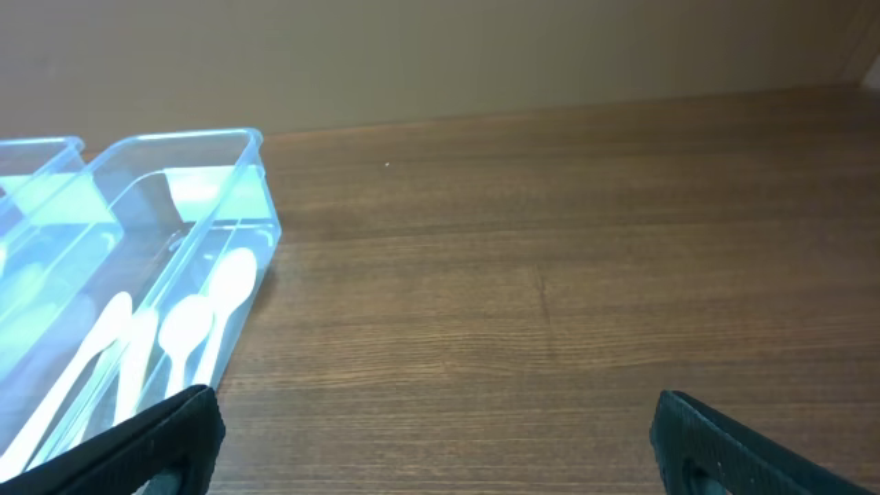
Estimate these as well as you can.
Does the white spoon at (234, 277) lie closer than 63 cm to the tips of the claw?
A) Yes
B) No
A
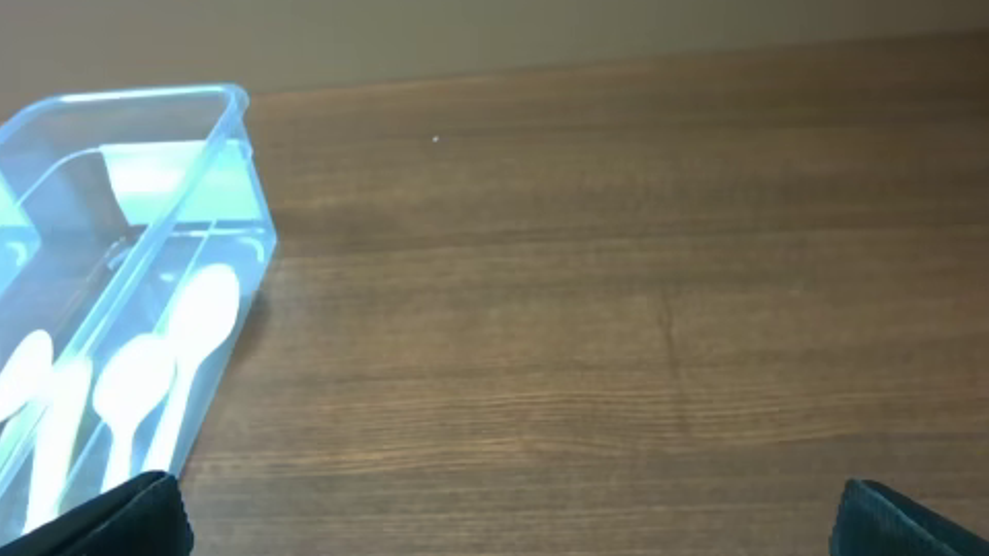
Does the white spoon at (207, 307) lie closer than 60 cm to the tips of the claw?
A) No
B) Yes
B
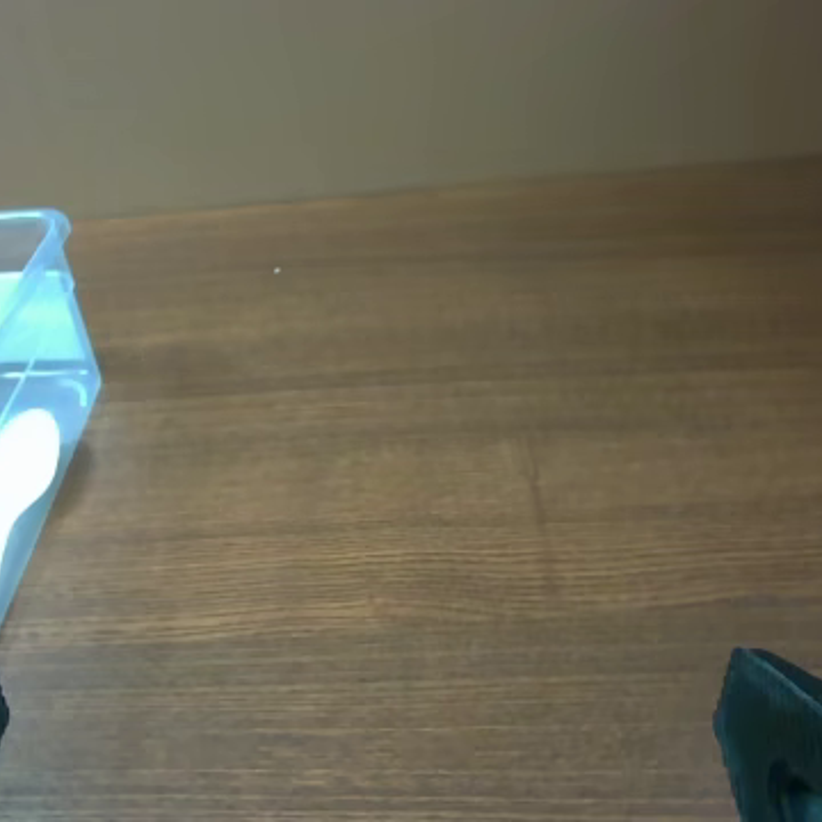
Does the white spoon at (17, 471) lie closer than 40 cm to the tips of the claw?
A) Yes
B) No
A
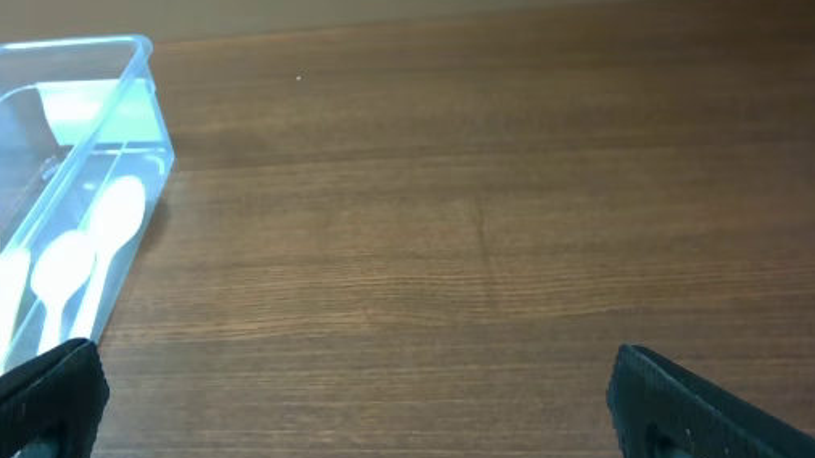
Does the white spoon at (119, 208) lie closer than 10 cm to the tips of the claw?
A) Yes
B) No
B
